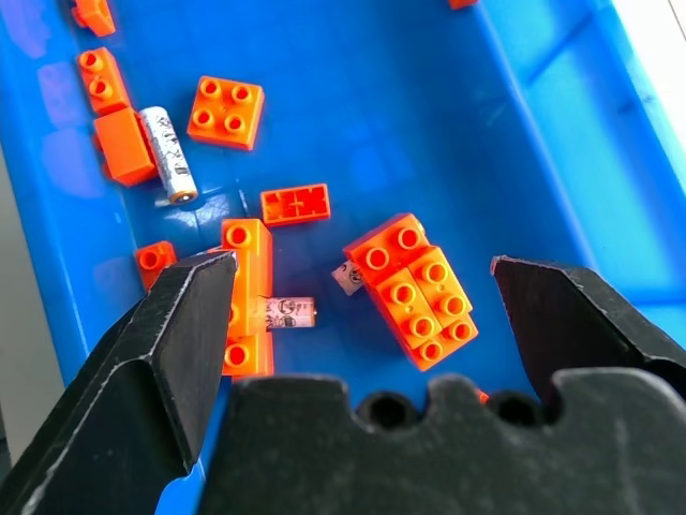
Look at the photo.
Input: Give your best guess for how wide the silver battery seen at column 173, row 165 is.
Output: 1.3 cm
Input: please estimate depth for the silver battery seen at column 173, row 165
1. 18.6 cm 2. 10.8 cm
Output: 1. 18.6 cm
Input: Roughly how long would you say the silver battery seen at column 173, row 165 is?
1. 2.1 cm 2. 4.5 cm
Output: 2. 4.5 cm
